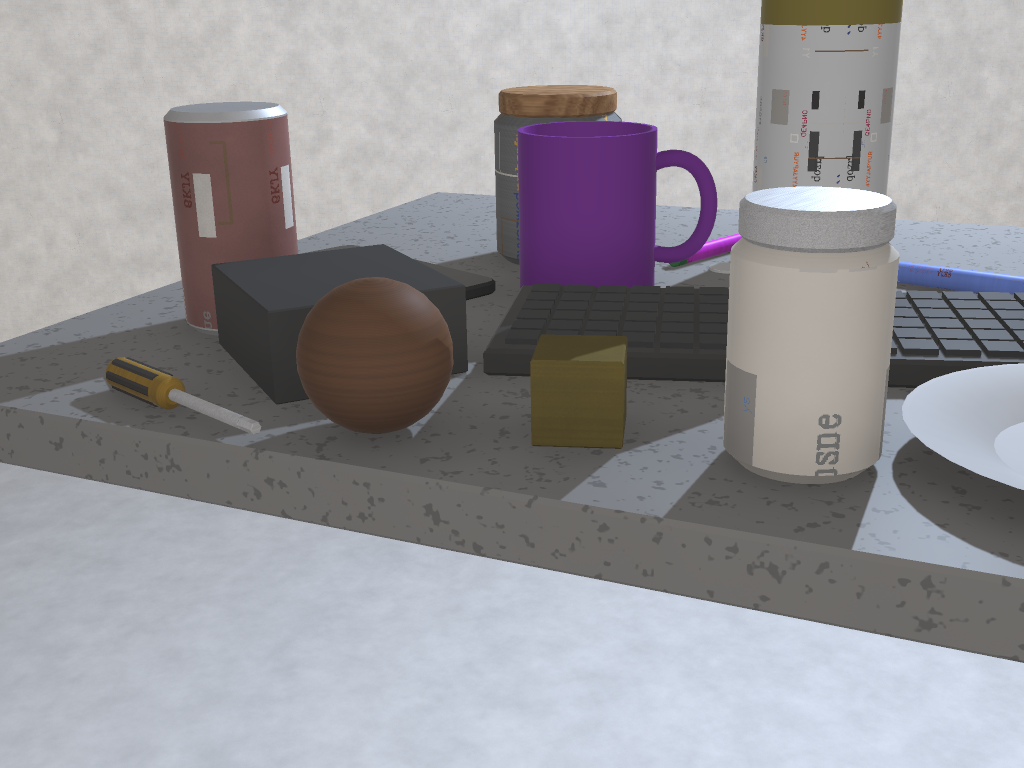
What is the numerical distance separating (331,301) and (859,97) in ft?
1.344

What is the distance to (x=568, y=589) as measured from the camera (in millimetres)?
1904

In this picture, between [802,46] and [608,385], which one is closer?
[608,385]

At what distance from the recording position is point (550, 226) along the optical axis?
68.8 cm

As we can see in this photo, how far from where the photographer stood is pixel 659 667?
1.683 metres

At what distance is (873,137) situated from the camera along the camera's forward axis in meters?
0.743

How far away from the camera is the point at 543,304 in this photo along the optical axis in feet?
2.095

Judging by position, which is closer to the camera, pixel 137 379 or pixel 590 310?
pixel 137 379

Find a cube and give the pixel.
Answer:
(579, 391)

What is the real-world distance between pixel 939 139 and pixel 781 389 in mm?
3050

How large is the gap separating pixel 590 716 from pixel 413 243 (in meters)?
0.907

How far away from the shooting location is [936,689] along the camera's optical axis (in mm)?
1619

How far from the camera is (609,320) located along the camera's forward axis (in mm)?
608

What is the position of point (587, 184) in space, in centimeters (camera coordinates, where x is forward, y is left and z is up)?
(67.3, -4.3, 11.5)

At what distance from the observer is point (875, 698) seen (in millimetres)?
1601

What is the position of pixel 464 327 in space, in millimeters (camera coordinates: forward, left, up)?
(575, 23, 28)

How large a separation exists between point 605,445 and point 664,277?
300mm

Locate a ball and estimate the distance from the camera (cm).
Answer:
[374,355], 46.8 cm

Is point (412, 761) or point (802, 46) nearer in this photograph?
point (802, 46)
